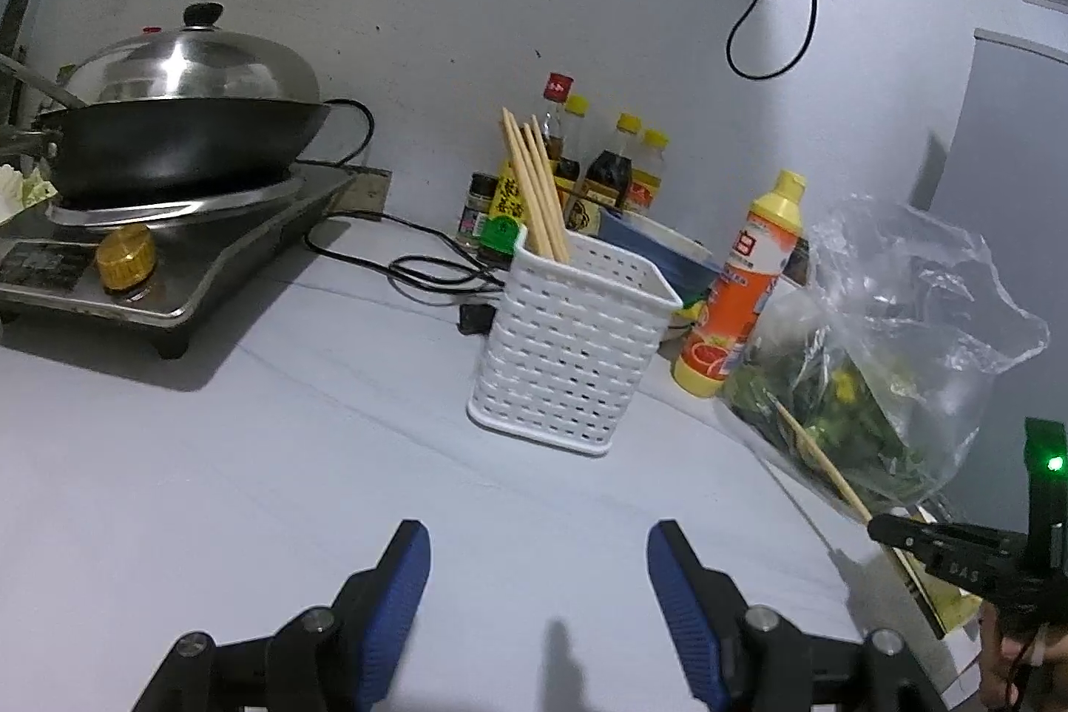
Q1. Do you know how wide the white perforated utensil basket is? Use mm.
A1. 94

Q2. What depth would a depth sensor at the camera report for the chopstick? Use mm.
A2. 342

Q3. Depth reading at the white perforated utensil basket? Use mm.
A3. 251

